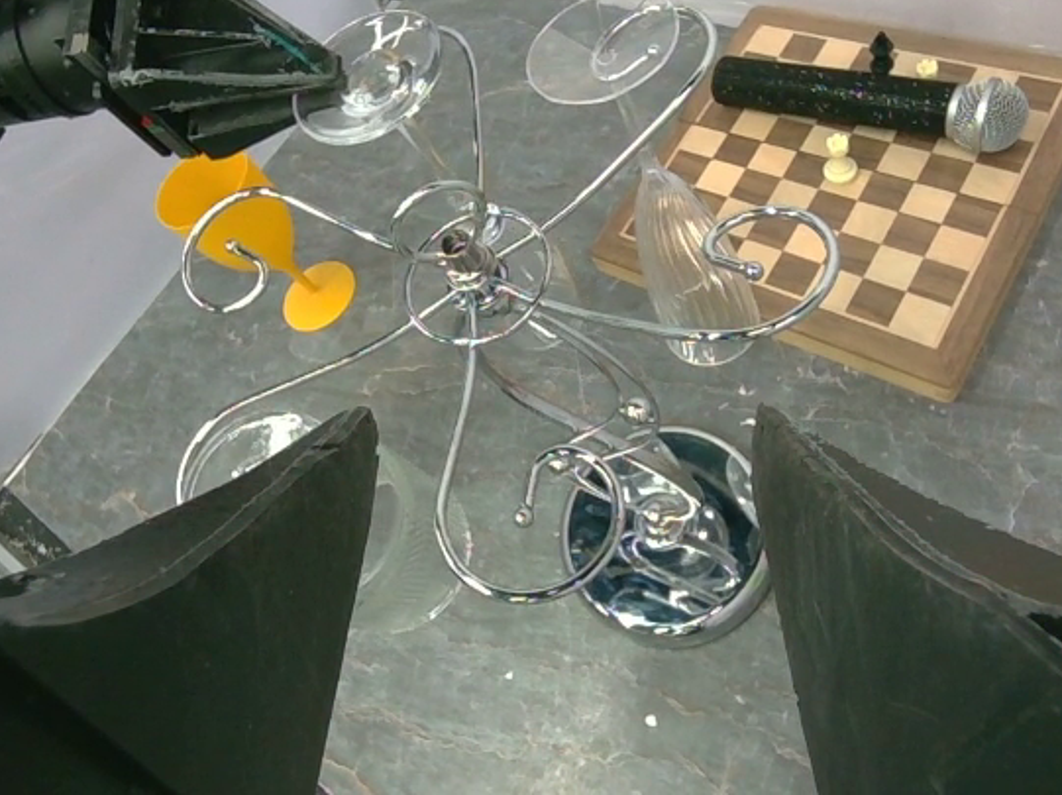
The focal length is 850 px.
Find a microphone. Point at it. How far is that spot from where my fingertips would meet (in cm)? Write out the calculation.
Where the fingertips would meet: at (562, 424), depth: about 14.9 cm
Microphone: at (974, 112), depth: about 57.4 cm
Ahead = object depth - fingertip depth = 57.4 - 14.9 = 42.5 cm
Right of the fingertips: about 27.7 cm
Down from the fingertips: about -16.3 cm
Total distance = sqrt(ahead^2 + right^2 + down^2) = sqrt(42.5^2 + 27.7^2 + (-16.3)^2) = 53.3 cm
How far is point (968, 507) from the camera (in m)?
0.516
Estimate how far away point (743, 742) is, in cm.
49.0
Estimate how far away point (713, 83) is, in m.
0.689
